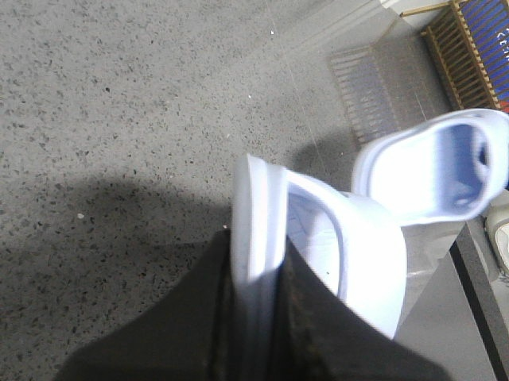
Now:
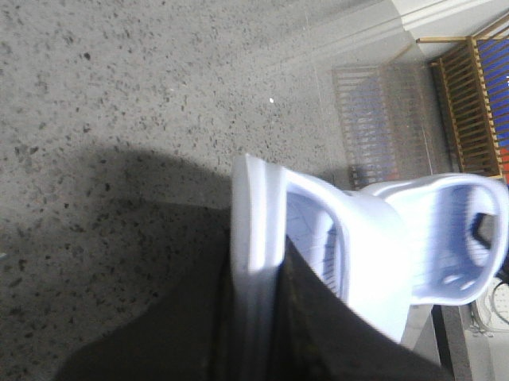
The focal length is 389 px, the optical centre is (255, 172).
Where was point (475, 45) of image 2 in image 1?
[458, 8]
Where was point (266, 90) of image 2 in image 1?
[244, 89]
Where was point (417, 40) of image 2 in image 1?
[401, 15]
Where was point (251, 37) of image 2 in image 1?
[225, 51]
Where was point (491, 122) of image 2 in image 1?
[487, 78]
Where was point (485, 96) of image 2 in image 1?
[476, 54]
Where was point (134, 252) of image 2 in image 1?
[160, 212]
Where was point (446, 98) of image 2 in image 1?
[441, 64]
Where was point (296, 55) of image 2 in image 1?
[268, 56]
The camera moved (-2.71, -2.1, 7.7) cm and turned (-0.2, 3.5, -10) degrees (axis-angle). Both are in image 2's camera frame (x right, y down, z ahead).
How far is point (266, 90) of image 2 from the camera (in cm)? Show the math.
Match in image 1: (244, 89)
Lens distortion: small
With the camera's turn undone = (244, 89) rotated by (0.2, -3.5, 10) degrees = (235, 85)
Shift in x = 235 − 266 = -31 px
Pixels from centre = 235 − 255 = -20 px
Depth = (focal length × move right − pixels from centre × move ahead) ÷ shift = (389 × (-2.71) − (-20) × 7.7) ÷ (-31) = (-1054.19 − (-154)) ÷ (-31) = -900.19 ÷ (-31) = 29.0 cm
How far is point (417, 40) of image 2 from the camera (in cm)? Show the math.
Match in image 1: (401, 15)
Lens distortion: small
With the camera's turn undone = (401, 15) rotated by (0.2, -3.5, 10) degrees = (399, 42)
Shift in x = 399 − 417 = -18 px
Pixels from centre = 399 − 255 = 144 px
Depth = (focal length × move right − pixels from centre × move ahead) ÷ shift = (389 × (-2.71) − 144 × 7.7) ÷ (-18) = (-1054.19 − 1108.8) ÷ (-18) = -2162.99 ÷ (-18) = 120.2 cm
